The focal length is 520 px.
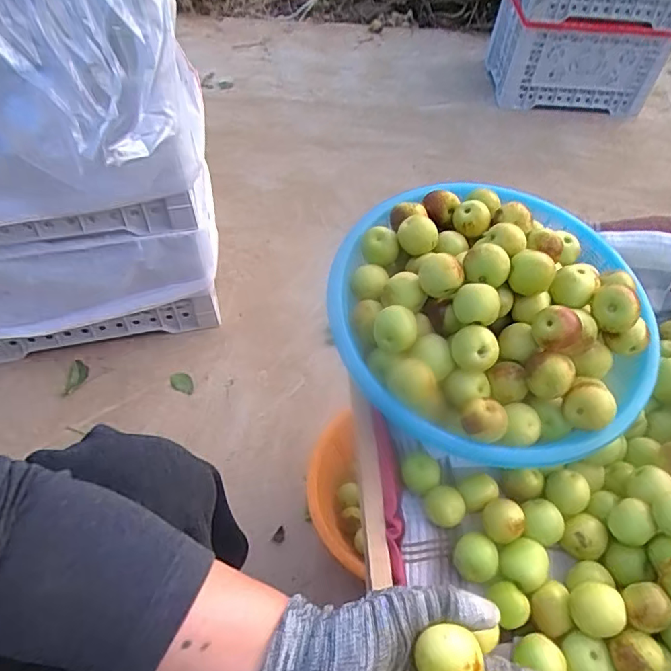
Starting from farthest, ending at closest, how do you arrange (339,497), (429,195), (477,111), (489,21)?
(489,21) > (477,111) > (339,497) > (429,195)

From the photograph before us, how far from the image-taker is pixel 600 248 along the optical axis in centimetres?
47.8

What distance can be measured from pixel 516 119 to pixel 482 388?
1164 mm

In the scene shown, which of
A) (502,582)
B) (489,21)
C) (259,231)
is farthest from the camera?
(489,21)

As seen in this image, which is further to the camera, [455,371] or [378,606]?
[455,371]

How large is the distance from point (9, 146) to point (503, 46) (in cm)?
124.3

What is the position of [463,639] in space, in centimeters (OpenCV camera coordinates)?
(6.9, 16.3, 28.0)

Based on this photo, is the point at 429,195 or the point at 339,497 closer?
the point at 429,195

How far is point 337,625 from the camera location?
0.944 ft

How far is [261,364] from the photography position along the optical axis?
887 millimetres

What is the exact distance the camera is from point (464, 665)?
10.63 inches

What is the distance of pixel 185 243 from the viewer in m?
0.757

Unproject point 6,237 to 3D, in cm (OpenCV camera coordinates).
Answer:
(-43.3, -13.0, 70.5)

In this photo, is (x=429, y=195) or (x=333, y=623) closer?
(x=333, y=623)

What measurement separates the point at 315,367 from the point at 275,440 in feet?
0.465

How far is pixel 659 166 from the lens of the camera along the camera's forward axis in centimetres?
122.3

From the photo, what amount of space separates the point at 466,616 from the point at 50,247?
68.9 centimetres

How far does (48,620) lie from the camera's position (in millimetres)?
270

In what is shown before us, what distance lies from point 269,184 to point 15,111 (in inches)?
24.47

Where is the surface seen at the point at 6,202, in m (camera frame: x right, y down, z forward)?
(-0.376, -0.153, 0.611)

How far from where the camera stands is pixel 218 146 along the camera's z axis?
46.79 inches

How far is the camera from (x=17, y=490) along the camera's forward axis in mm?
280

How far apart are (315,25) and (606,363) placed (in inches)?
51.25
